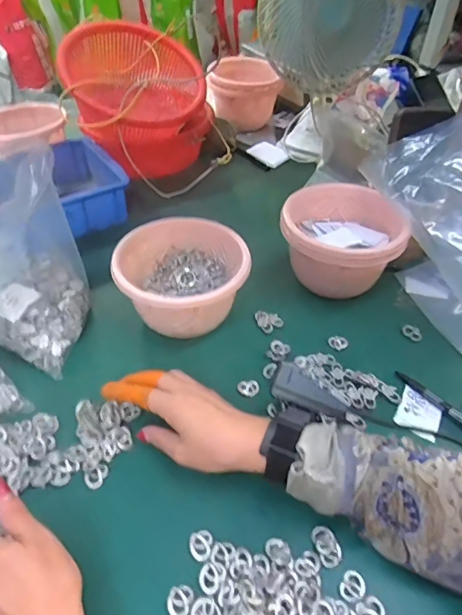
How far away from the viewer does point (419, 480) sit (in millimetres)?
337

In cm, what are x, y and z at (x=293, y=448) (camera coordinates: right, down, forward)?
(4.9, 11.1, 36.0)

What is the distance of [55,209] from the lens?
1.559 feet

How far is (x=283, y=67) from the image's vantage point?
77.1 cm

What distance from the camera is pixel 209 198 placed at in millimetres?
756

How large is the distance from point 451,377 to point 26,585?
0.440 metres

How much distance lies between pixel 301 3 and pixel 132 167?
35.4 cm

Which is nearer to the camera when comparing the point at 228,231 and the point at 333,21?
the point at 228,231

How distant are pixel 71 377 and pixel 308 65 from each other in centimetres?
61.4

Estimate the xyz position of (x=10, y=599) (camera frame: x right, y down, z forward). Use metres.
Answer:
(-0.141, 0.187, 0.292)

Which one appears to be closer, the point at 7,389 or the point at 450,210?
the point at 7,389

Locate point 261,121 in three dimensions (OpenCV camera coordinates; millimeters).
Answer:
(61, -376, 924)

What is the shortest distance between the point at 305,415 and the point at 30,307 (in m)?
0.332

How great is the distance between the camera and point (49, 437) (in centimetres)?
43.6

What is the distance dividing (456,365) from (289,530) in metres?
0.277

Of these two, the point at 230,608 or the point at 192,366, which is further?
the point at 192,366

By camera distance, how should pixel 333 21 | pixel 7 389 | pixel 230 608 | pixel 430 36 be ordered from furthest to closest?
pixel 430 36, pixel 333 21, pixel 7 389, pixel 230 608

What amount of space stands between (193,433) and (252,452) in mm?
52

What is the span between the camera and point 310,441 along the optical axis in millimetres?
359

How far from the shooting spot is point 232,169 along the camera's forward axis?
816 mm

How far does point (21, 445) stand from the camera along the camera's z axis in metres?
0.417

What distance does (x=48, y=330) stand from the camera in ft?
1.656

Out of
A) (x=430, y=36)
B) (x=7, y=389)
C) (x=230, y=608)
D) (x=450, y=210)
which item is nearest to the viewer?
(x=230, y=608)
